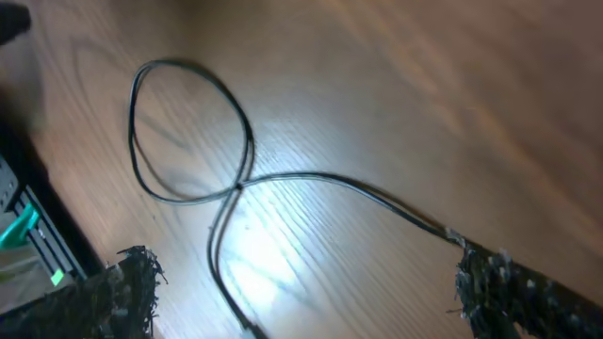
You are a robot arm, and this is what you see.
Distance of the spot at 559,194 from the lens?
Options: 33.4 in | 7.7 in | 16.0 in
7.7 in

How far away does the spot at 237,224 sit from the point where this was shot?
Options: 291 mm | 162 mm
291 mm

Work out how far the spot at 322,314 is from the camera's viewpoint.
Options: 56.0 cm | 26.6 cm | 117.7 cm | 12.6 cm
26.6 cm

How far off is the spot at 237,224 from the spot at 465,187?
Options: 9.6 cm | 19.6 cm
19.6 cm

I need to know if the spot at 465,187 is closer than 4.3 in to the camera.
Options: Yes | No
No

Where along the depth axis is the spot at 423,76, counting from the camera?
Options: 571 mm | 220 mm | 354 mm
220 mm

